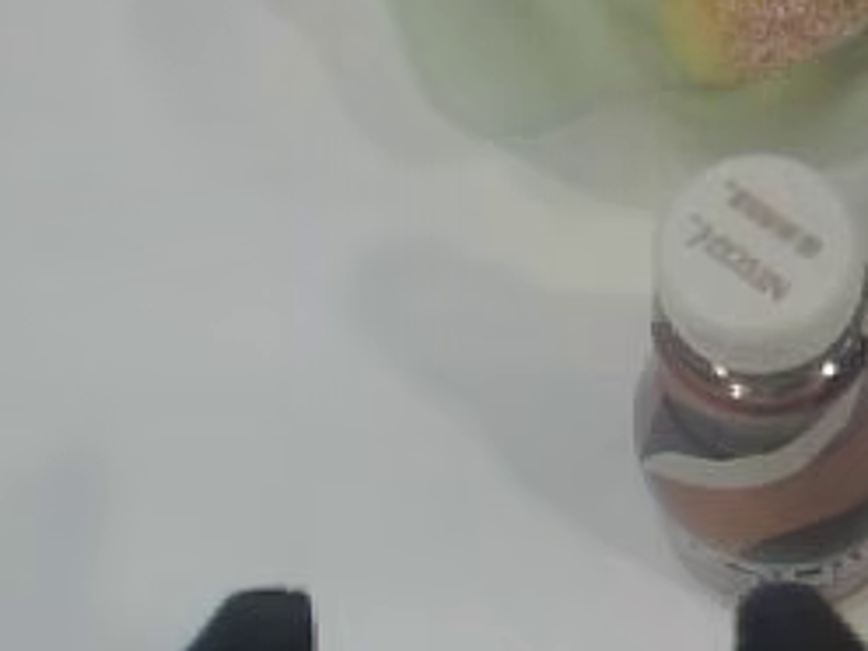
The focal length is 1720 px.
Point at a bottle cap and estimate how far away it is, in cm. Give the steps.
Location: (757, 253)
Edges: (759, 155), (759, 372)
Size in pixels = 372 - 155 = 217 px
Real size ≈ 3.3 cm
Distance from the camera = focal length · real size / size in pixels = 1720 · 3.3 / 217 = 26.2 cm
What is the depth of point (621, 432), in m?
0.42
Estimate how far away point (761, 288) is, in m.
0.26
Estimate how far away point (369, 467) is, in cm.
43.2
